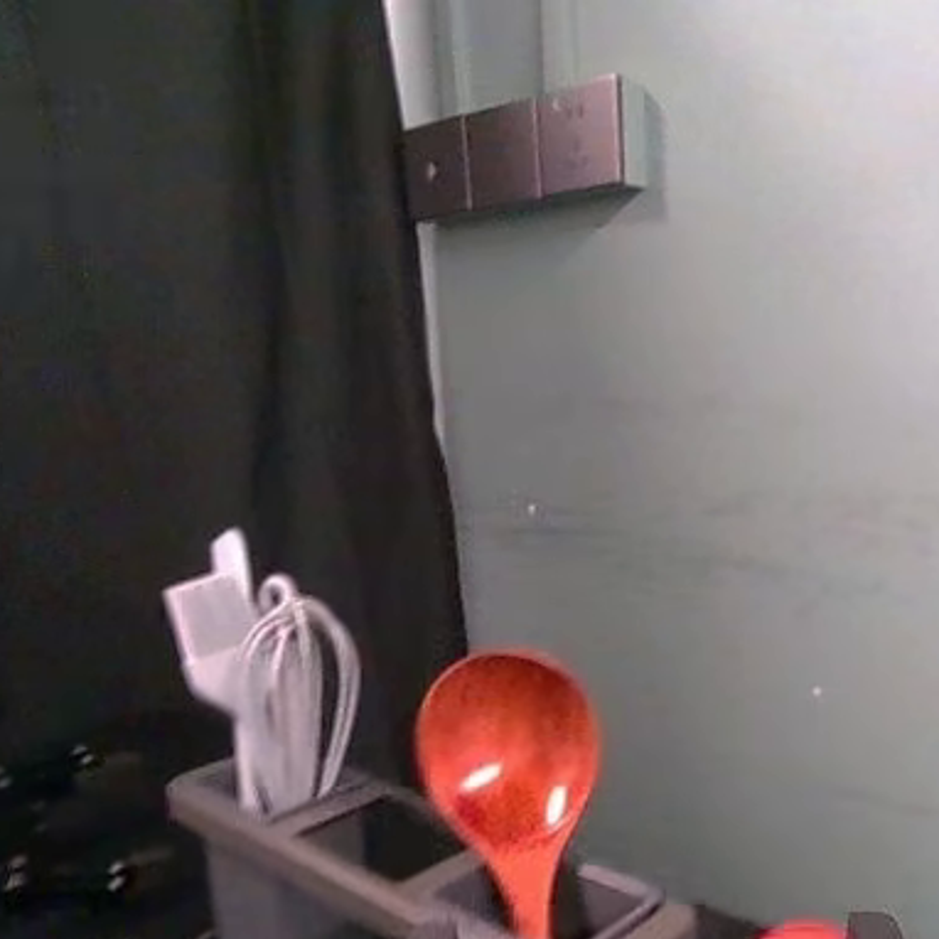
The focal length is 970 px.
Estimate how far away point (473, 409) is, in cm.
102.4
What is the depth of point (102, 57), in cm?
82.0
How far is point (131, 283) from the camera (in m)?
0.862
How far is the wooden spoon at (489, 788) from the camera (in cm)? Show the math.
Real size ≈ 5.6 cm
Opposite edges: (421, 771), (581, 812)
Size in pixels = √((581 − 421)² + (812 − 771)²) = 165 px
Depth = focal length × real size / size in pixels = 970 × 5.6 / 165 = 32.9 cm
